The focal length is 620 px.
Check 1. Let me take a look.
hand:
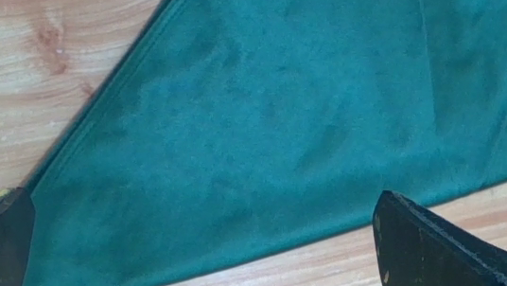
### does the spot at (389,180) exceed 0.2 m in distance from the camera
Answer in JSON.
{"estimate": true}

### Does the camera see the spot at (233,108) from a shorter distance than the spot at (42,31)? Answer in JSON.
{"estimate": false}

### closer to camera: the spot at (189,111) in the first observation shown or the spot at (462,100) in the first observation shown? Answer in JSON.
{"estimate": "spot at (189,111) in the first observation shown"}

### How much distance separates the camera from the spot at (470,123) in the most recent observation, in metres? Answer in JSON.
{"estimate_m": 0.441}

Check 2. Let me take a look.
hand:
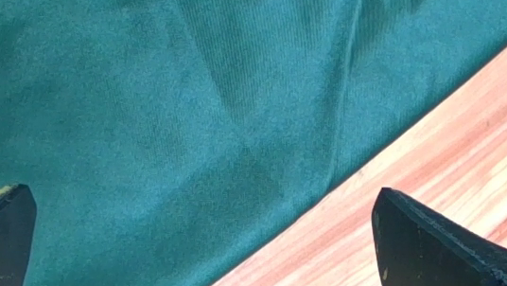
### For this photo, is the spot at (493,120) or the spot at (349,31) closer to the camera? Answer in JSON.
{"estimate": "spot at (349,31)"}

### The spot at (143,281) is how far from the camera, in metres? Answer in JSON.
{"estimate_m": 0.230}

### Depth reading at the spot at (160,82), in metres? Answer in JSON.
{"estimate_m": 0.219}

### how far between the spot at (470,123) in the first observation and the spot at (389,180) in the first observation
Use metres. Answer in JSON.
{"estimate_m": 0.075}

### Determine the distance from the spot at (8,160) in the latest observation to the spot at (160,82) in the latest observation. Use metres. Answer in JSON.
{"estimate_m": 0.059}

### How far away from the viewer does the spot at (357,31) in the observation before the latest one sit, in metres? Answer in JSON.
{"estimate_m": 0.397}

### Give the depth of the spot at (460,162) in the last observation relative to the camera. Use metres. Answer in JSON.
{"estimate_m": 0.313}

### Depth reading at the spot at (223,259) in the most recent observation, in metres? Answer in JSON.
{"estimate_m": 0.247}

